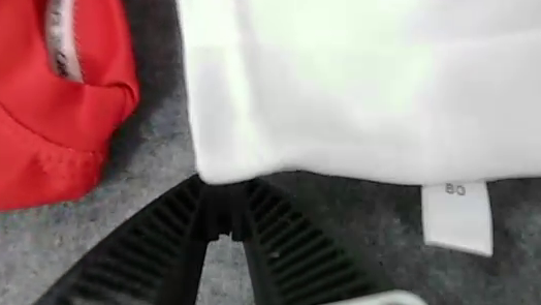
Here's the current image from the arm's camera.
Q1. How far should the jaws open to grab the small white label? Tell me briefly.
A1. Around 0.7 in across.

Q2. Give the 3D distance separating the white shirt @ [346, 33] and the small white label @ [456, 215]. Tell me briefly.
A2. approx 2.2 in

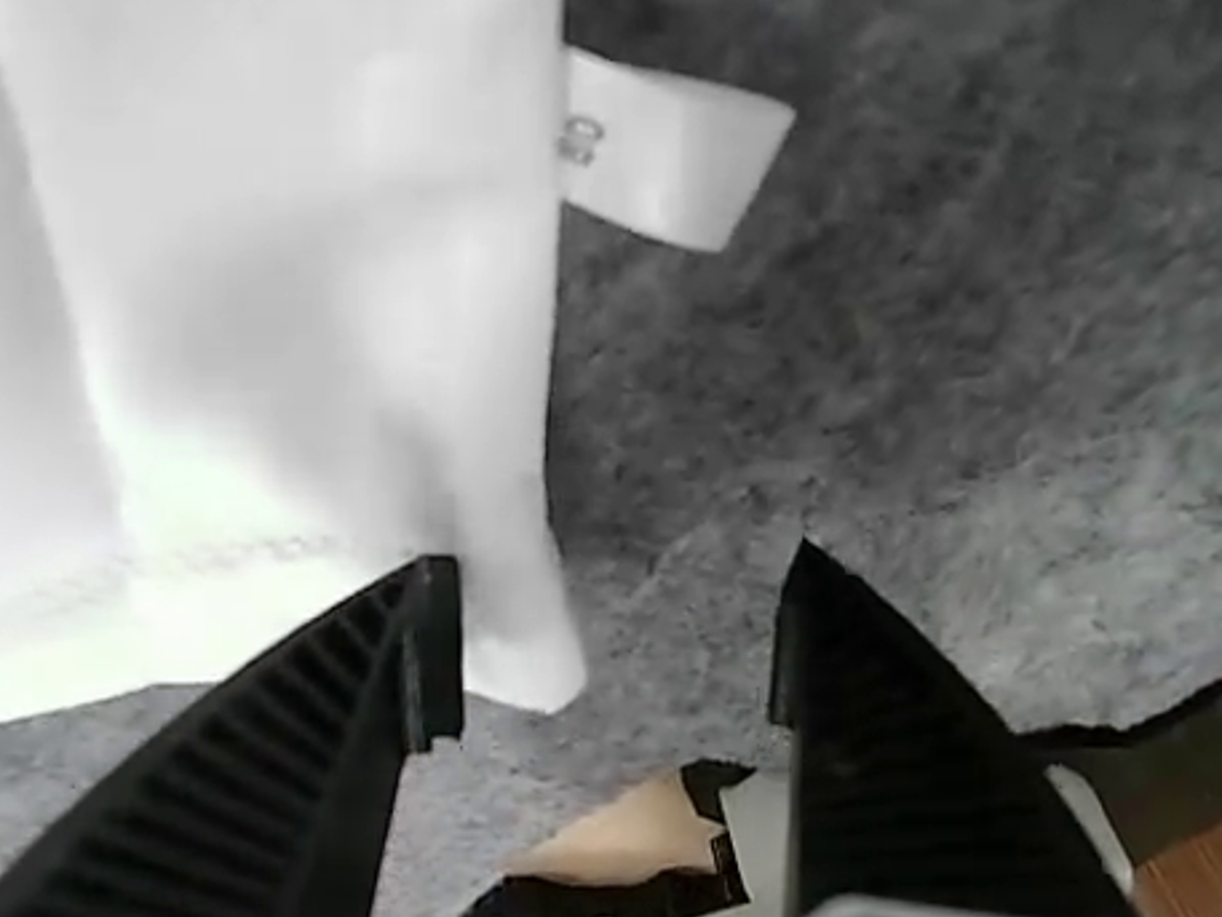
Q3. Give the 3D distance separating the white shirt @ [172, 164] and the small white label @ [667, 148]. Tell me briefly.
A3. approx 1.7 in

